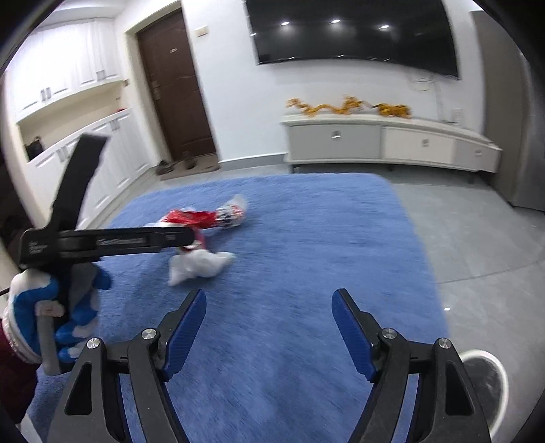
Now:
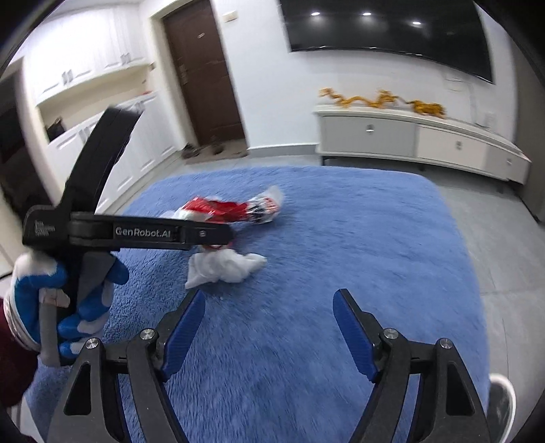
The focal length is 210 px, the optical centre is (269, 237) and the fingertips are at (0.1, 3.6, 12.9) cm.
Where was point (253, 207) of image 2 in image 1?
[222, 214]
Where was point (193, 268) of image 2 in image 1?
[174, 268]
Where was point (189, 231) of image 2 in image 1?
[159, 235]
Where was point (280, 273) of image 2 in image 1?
[247, 265]
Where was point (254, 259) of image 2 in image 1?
[225, 256]
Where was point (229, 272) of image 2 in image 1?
[205, 268]
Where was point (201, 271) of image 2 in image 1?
[180, 269]
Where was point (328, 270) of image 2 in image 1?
[286, 259]
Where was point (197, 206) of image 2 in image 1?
[174, 218]
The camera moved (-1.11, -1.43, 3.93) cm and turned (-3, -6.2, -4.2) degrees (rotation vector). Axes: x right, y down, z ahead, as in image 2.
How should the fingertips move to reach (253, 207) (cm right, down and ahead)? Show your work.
Same point in image 1: (222, 214)
Lens distortion: small
Without the rotation = (222, 214) rotated by (3, 6.2, 4.2) degrees = (247, 201)
Parallax in x = 247 - 253 = -6 px, too small to triangulate
Estimated depth: about 22.1 cm
Right of the camera = (x - centre x) * depth / focal length = (253 - 269) * 22.1 / 210 = -1.7 cm
Down from the camera = (y - centre y) * depth / focal length = (207 - 237) * 22.1 / 210 = -3.2 cm
From the fingertips = (right, down, depth) - fingertips = (-1.7, -3.2, 22.1) - (0.1, 3.6, 12.9) = (-1.8, -6.8, 9.2) cm
Between the fingers? no
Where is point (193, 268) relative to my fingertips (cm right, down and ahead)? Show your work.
Same point in image 1: (174, 268)
Lens distortion: small
Without the rotation = (174, 268) rotated by (3, 6.2, 4.2) degrees = (199, 250)
Parallax in y = 250 - 268 = -18 px
Pixels from centre = 250 - 237 = 13 px
Depth = (focal length * move down - pixels from centre * move ahead) / parallax = (210 * (-1.43) - 13 * 3.93) / (-18) = (-300.3 - 51.09) / (-18) = -351.39 / (-18) = 19.5 cm
Right of the camera: about -7.4 cm
Down from the camera: about 3.0 cm
From the fingertips = (right, down, depth) - fingertips = (-7.4, 3.0, 19.5) - (0.1, 3.6, 12.9) = (-7.5, -0.6, 6.6) cm
Between the fingers? no
